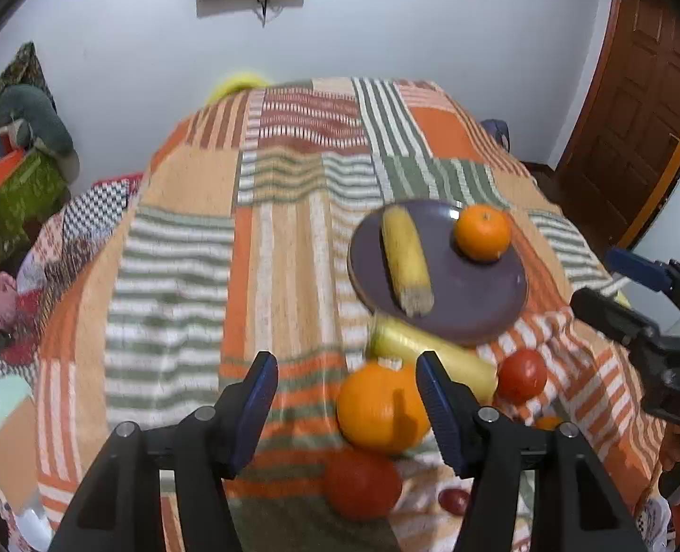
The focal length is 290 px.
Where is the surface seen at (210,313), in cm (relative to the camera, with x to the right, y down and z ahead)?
(-12.1, 3.4, 25.0)

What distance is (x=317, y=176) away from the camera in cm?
35.8

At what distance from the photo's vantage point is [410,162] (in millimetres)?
417

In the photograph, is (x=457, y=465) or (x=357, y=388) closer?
(x=457, y=465)

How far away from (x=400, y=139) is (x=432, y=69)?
1.057 meters

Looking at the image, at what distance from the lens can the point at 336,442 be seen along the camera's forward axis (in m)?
0.181

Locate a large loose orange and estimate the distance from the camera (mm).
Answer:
[381, 409], 157 mm

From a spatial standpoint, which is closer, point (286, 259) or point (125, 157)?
point (286, 259)

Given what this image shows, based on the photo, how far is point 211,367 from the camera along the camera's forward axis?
0.209 metres

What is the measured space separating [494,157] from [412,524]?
23.42 inches

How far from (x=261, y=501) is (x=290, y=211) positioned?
29.8cm

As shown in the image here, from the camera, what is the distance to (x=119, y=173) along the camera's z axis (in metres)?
1.044

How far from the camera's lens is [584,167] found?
1390 mm

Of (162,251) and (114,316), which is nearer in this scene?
(114,316)

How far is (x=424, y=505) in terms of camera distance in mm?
146

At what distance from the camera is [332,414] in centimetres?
19.1

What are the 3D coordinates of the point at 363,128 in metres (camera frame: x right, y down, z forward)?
(0.039, -0.254, 0.453)

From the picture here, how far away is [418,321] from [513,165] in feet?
1.503
